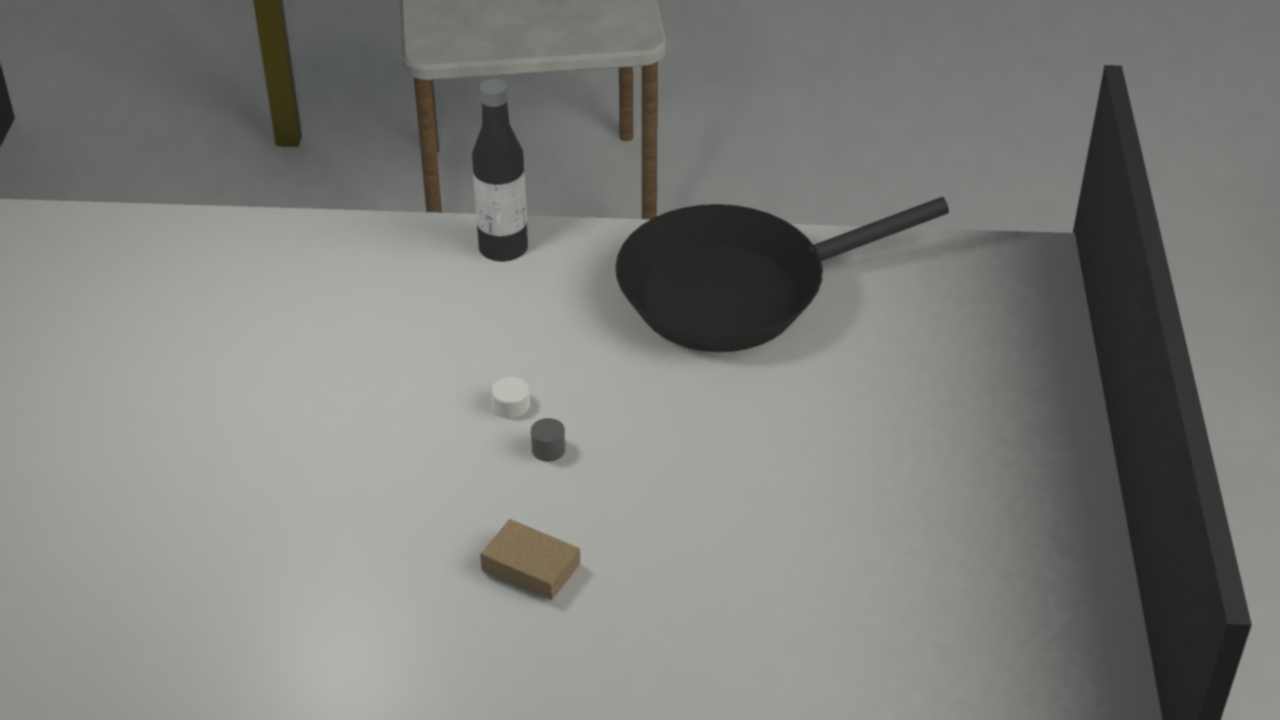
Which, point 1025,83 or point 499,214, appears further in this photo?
point 1025,83

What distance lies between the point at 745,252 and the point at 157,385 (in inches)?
27.64

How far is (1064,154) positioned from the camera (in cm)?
378.7

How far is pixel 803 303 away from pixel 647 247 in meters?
0.205

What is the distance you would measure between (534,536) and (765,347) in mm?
401

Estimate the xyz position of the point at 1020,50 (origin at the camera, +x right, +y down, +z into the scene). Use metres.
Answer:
(0.791, -0.643, 4.055)

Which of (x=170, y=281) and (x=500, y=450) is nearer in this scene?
(x=500, y=450)

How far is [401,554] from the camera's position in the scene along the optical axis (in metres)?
1.987

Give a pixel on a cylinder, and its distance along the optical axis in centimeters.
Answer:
(510, 397), 212.2 centimeters

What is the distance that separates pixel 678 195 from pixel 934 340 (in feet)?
4.971

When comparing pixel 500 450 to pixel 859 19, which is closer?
pixel 500 450

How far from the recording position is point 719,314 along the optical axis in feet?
7.400

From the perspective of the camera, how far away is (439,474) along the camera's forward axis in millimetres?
2071

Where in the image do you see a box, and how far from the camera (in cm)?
(530, 559), 194.9 cm

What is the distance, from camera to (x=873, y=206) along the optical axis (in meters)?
3.667

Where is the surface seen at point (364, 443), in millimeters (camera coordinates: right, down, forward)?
(-297, 90, 2106)

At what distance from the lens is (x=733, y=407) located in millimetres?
2147

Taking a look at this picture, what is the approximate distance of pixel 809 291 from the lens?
2251 millimetres

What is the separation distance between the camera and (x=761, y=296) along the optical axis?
2279 millimetres
